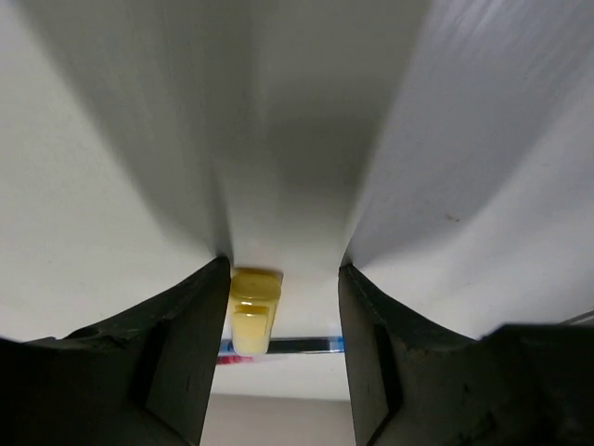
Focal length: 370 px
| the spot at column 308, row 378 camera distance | 43.0 centimeters |
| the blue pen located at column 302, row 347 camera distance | 26.1 centimeters |
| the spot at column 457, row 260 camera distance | 14.2 centimeters |
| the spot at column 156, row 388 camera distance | 7.5 centimeters |
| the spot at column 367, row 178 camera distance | 10.0 centimeters |
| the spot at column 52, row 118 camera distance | 8.6 centimeters |
